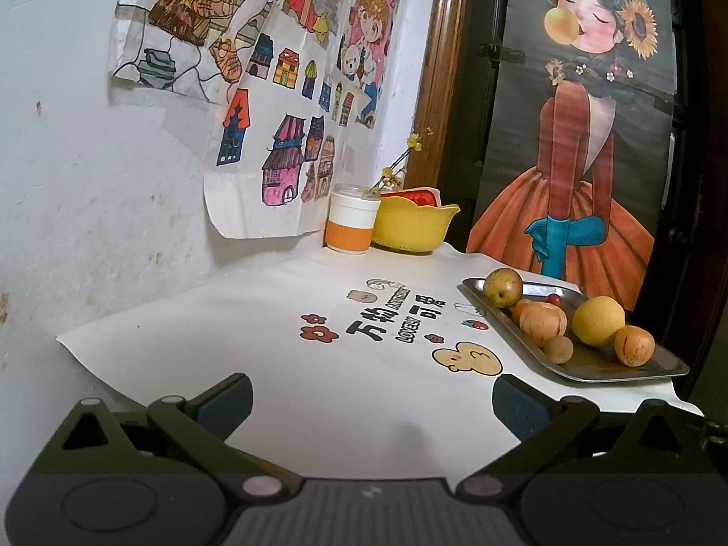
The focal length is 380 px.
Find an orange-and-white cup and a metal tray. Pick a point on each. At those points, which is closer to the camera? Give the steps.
Orange-and-white cup: at (350, 219), depth: about 60.4 cm
Metal tray: at (663, 371), depth: about 29.5 cm
Depths: 29.5 < 60.4
Closer to the camera: metal tray
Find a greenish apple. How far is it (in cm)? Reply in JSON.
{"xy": [502, 288], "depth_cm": 44.3}
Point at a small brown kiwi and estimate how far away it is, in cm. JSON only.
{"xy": [558, 349], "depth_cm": 31.5}
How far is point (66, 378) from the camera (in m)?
0.18
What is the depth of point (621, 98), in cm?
85.0
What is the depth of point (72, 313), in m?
0.20
